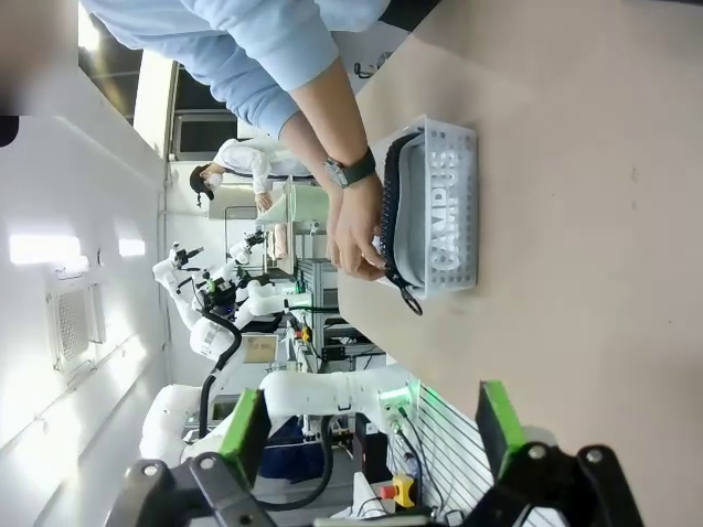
Operator: Give the pixel coordinates of the grey zip pouch.
Robot: (411, 215)
Operator: From where this photo was taken, how far away is the surface at (602, 406)?
Robot: 0.273 m
Operator: Which is the closer of the two, the surface at (583, 399) or the surface at (509, 27)?
Robot: the surface at (583, 399)
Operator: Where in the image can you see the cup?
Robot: I'd need a view that shows the cup, and this one doesn't.
